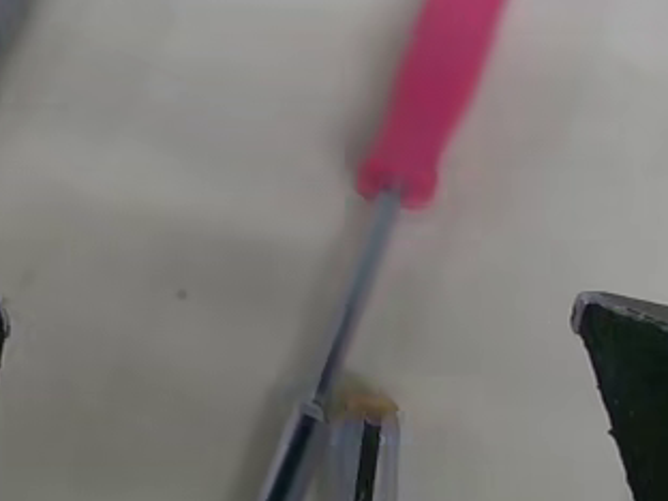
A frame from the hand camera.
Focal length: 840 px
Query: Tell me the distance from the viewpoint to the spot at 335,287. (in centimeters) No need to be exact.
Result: 20 cm.
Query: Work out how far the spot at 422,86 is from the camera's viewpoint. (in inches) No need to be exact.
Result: 8 in.
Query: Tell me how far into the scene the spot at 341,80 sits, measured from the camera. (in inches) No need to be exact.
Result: 9 in.
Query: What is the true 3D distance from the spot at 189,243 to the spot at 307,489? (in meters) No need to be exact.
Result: 0.06 m.
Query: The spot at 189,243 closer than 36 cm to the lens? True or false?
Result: True.
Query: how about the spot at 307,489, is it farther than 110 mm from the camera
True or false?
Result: True.
